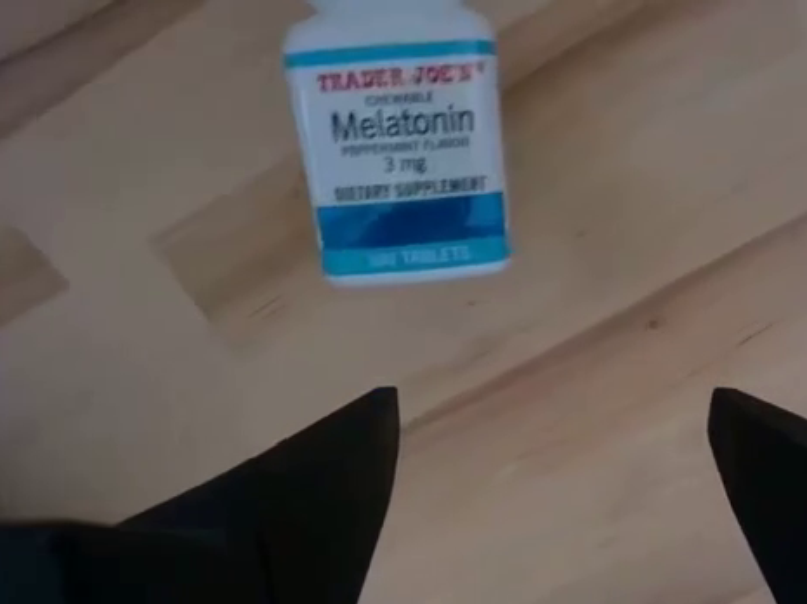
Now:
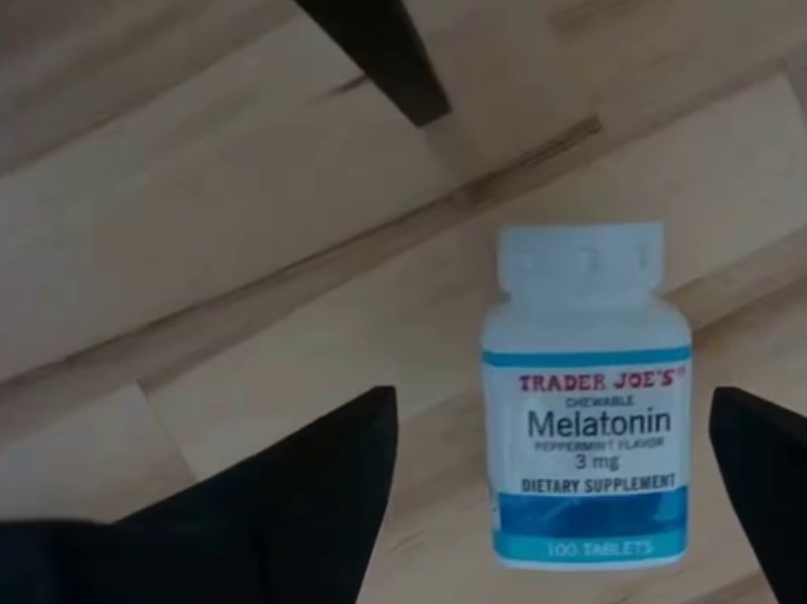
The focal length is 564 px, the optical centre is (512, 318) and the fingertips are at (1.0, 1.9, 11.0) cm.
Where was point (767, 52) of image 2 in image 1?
out of view
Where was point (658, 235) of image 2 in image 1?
out of view
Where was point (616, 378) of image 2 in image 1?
[413, 72]
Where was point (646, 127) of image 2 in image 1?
out of view
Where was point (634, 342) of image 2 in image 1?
[428, 33]
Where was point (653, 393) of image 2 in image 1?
[452, 88]
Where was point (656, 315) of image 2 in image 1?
[453, 11]
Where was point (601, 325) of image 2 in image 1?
[393, 16]
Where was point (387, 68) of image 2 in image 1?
out of view
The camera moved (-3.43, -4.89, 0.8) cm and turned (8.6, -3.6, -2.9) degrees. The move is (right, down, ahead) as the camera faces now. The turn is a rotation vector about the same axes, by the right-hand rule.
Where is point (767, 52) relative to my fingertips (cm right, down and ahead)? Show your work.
In image 1: out of view, so can't triangulate
Estimated depth ≈ 14.7 cm
Right of the camera = (x - centre x) × depth / focal length = (767 - 512) × 14.7 / 564 = 6.6 cm
Down from the camera = (y - centre y) × depth / focal length = (52 - 318) × 14.7 / 564 = -6.9 cm
From the fingertips = (right, down, depth) - fingertips = (6.6, -6.9, 14.7) - (1.0, 1.9, 11.0) = (5.6, -8.8, 3.7) cm
If I closed now, would that point be between the fingertips? no
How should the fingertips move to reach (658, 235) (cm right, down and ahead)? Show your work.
In image 1: out of view, so can't triangulate
Estimated depth ≈ 12.8 cm
Right of the camera = (x - centre x) × depth / focal length = (658 - 512) × 12.8 / 564 = 3.3 cm
Down from the camera = (y - centre y) × depth / focal length = (235 - 318) × 12.8 / 564 = -1.9 cm
From the fingertips = (right, down, depth) - fingertips = (3.3, -1.9, 12.8) - (1.0, 1.9, 11.0) = (2.3, -3.8, 1.8) cm
If I closed now, would that point be between the fingertips? no
